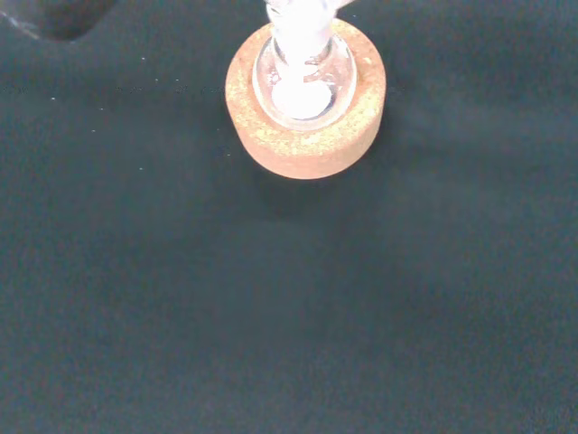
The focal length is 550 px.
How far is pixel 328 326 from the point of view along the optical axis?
0.867ft

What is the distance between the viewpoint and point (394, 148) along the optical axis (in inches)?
11.34

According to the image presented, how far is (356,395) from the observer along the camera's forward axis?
255 mm

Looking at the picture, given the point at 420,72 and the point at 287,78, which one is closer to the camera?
the point at 287,78

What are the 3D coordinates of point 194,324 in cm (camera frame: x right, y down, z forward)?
(-4.7, 5.2, 27.0)

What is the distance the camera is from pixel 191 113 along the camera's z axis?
0.995 feet

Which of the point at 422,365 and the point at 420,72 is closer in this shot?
the point at 422,365

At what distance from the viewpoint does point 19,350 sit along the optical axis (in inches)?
10.75

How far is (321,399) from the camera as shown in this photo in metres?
0.26

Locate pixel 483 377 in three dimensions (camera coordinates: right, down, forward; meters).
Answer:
(0.087, 0.073, 0.253)

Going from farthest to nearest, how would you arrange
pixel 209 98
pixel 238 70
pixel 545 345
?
1. pixel 209 98
2. pixel 238 70
3. pixel 545 345

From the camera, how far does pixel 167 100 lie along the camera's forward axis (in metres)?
0.31

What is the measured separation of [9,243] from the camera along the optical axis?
0.949 ft

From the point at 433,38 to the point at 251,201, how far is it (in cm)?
13.5

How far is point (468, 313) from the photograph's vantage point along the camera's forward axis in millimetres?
261

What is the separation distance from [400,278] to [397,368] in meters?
0.04

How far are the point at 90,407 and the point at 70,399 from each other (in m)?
0.01

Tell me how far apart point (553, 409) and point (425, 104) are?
15.9 centimetres

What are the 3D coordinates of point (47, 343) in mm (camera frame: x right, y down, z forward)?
(-120, 61, 273)

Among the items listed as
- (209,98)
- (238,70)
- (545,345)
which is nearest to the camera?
(545,345)

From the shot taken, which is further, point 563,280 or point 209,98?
point 209,98

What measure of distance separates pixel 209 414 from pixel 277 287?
0.07m
